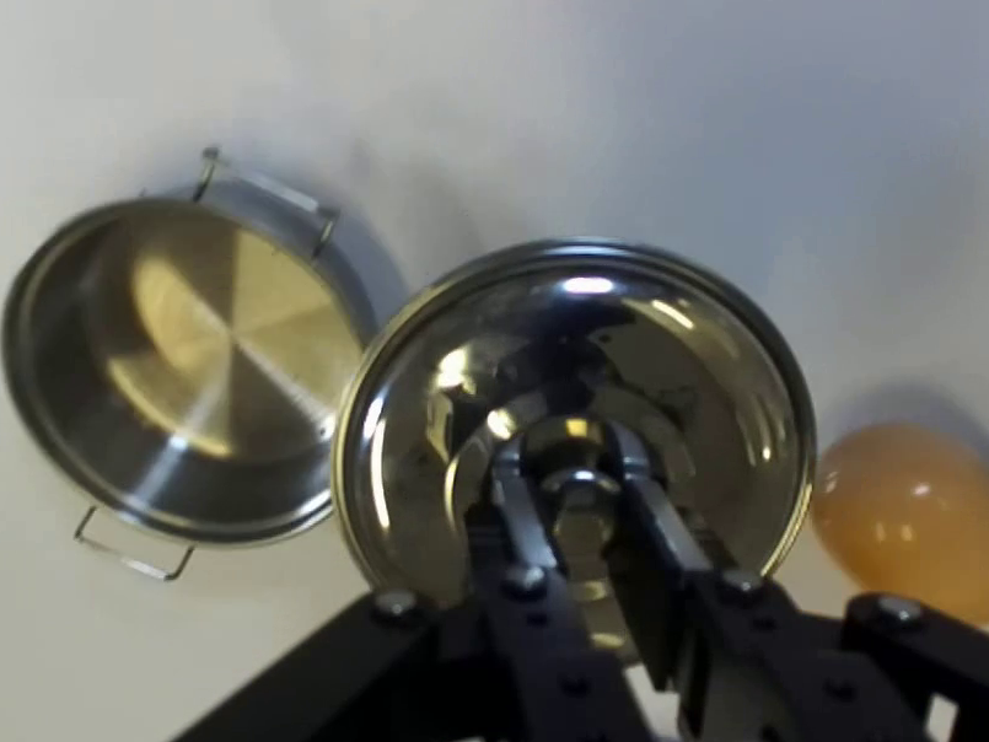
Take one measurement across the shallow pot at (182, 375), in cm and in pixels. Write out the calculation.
True size ≈ 10.2 cm
Edge pixels: (125, 518), (249, 176)
Size in the image = sqrt((249 - 125)^2 + (518 - 176)^2) = 364 px
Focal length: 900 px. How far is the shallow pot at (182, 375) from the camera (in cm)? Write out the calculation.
Depth = focal length * true size / size in the image = 900 * 10.2 / 364 = 25.2 cm
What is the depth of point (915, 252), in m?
0.22
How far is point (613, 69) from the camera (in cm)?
21.0
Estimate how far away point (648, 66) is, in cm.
20.8
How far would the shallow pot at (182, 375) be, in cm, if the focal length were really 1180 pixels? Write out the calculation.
Depth = focal length * true size / size in the image = 1180 * 10.2 / 364 = 33.1 cm
